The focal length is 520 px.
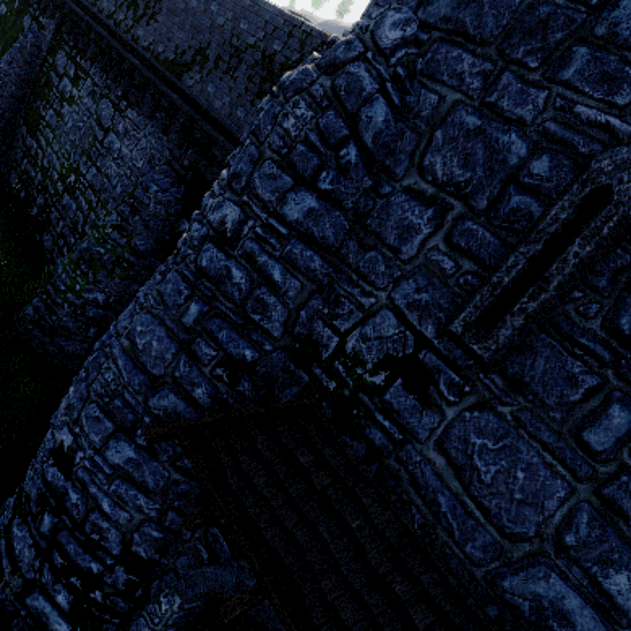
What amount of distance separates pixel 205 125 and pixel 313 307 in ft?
28.0

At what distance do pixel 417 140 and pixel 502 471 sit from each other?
11.9ft

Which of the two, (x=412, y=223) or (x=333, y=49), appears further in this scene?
(x=333, y=49)

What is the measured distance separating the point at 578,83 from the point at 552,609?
4.62 metres

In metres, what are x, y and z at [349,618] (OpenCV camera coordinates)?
(0.32, 2.85, 4.52)

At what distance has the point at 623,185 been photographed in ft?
15.4

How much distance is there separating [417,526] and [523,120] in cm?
405

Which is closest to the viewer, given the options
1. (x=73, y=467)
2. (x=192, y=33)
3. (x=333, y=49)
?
(x=333, y=49)

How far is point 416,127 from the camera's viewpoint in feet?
20.4

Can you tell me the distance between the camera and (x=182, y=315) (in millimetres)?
6922

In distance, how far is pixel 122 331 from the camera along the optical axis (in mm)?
7404

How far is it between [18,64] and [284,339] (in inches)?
854

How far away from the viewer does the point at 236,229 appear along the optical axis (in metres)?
6.76

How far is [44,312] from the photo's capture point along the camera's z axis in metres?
13.7

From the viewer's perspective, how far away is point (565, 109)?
5266mm

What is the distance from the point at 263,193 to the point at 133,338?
2683 mm

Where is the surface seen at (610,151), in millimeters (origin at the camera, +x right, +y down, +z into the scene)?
(2446, -1309, 4889)

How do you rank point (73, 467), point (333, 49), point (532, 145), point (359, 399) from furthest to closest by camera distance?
point (73, 467)
point (333, 49)
point (359, 399)
point (532, 145)

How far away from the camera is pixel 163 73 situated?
48.2 ft

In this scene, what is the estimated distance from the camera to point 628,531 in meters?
4.12

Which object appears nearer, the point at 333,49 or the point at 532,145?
the point at 532,145

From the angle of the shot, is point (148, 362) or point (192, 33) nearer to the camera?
point (148, 362)

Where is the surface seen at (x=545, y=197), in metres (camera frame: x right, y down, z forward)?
(2.06, -1.01, 5.17)
